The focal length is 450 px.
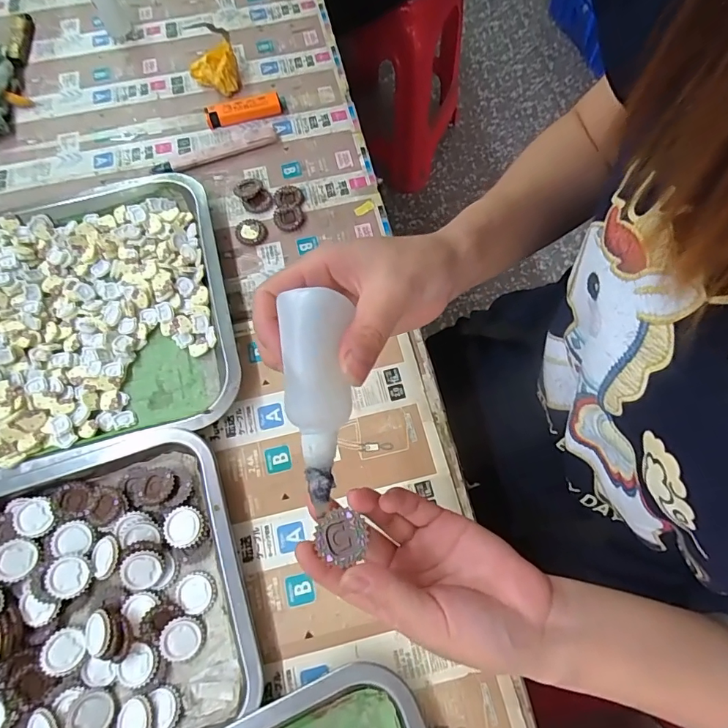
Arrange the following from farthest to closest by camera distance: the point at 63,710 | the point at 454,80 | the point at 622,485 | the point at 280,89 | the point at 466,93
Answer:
1. the point at 466,93
2. the point at 454,80
3. the point at 280,89
4. the point at 63,710
5. the point at 622,485

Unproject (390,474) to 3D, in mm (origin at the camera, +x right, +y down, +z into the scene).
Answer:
(20, 87, 356)

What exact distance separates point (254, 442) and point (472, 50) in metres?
1.733

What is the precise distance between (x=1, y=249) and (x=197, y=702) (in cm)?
40.8

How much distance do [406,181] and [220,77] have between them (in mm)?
910

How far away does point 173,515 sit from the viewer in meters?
0.331

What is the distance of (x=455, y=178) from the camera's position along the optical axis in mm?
1375

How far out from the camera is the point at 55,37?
0.541 meters

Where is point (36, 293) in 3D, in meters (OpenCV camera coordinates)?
(-0.288, -0.062, 0.399)

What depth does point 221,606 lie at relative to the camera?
32.3cm

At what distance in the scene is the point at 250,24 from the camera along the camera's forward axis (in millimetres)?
548

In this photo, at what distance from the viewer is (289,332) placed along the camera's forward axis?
19.5 cm

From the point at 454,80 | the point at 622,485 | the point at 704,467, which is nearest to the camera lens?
the point at 704,467

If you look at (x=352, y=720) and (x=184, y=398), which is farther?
(x=184, y=398)

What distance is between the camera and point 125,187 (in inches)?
17.15

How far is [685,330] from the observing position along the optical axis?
0.173 meters

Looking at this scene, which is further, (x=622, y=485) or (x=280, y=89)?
(x=280, y=89)

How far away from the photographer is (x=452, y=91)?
1317 millimetres

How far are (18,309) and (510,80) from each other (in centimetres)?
165.5

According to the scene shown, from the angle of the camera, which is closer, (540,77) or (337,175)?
(337,175)

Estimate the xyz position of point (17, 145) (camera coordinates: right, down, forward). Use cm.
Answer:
(-36.7, -23.2, 48.2)

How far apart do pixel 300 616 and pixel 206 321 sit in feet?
0.805

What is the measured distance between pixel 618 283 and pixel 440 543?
0.531ft
